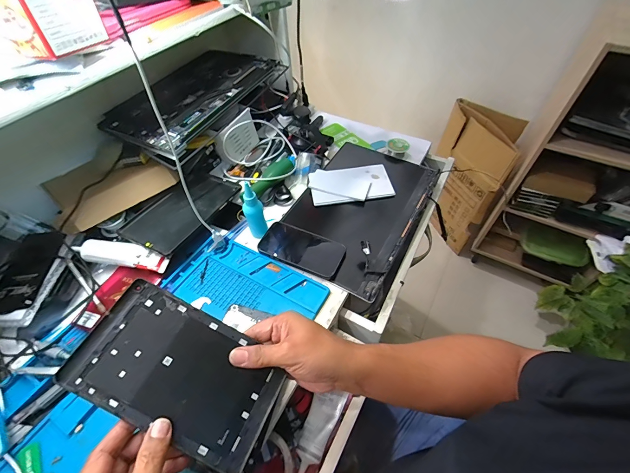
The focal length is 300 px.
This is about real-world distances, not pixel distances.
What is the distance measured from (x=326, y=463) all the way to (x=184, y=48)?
87.7 cm

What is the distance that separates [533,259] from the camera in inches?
46.30

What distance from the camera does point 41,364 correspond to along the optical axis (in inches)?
16.69

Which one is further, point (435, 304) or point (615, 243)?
point (435, 304)

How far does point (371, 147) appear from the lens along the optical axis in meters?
0.731

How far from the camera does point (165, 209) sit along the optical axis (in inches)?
23.07

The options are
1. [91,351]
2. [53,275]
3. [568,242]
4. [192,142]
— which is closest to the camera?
[91,351]

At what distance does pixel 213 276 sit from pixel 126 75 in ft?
1.520

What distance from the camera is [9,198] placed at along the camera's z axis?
0.588 m

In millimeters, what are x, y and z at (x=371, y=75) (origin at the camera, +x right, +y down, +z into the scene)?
(282, -805, 1518)

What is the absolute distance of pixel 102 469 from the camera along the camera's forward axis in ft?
0.887

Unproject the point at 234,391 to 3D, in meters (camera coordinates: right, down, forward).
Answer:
(-0.090, 0.172, 0.336)

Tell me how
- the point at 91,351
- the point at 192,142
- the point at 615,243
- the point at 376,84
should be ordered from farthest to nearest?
the point at 376,84 > the point at 615,243 > the point at 192,142 > the point at 91,351

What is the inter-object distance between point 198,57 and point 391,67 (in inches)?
40.24

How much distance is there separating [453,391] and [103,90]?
79.5 centimetres

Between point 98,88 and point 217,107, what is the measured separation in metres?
0.234

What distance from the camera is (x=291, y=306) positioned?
1.581 feet

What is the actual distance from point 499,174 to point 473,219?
0.754 ft

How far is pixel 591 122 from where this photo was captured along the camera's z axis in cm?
78.5

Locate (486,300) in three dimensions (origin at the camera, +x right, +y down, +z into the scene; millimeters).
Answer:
(711, 267, 1259)

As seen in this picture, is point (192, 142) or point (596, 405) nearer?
point (596, 405)

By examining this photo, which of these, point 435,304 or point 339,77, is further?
point 339,77

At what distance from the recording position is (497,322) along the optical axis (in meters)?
1.200
